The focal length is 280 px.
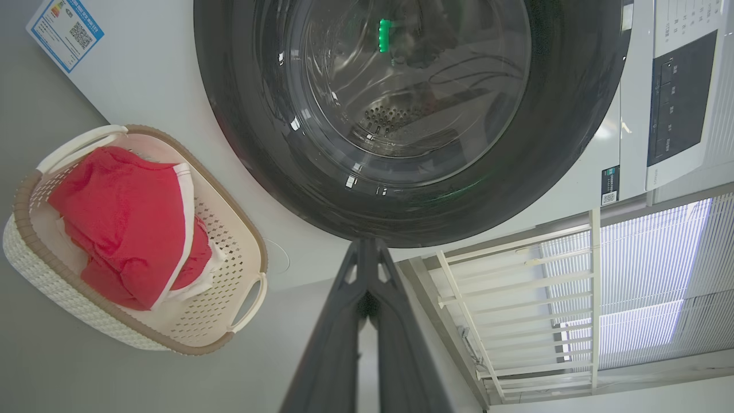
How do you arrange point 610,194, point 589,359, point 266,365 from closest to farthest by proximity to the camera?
point 610,194 → point 266,365 → point 589,359

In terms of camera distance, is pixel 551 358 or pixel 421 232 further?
pixel 551 358

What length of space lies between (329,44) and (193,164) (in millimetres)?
276

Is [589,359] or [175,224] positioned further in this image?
[589,359]

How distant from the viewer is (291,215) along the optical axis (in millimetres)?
498

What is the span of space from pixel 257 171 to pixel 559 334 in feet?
7.167

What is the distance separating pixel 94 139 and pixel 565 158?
22.03 inches

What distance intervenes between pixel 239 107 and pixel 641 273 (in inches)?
79.01

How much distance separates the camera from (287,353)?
0.659 m

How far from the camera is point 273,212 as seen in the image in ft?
1.633

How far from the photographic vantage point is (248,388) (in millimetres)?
534

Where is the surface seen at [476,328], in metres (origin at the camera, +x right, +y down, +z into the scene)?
(0.769, 0.917, 1.942)

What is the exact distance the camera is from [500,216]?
39.7 centimetres

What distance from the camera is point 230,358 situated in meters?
0.521

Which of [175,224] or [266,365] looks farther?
[266,365]

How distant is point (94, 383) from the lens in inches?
13.08

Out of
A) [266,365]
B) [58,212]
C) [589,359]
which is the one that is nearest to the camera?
[58,212]

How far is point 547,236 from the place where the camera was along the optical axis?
148.9cm

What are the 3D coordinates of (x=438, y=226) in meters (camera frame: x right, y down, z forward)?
(0.109, 0.043, 0.424)

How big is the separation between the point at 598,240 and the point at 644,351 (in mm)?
1041

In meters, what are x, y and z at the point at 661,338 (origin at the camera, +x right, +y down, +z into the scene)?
(1.808, 0.862, 1.605)

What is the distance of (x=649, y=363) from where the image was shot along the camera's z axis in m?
1.702

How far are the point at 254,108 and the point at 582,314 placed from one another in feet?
6.947
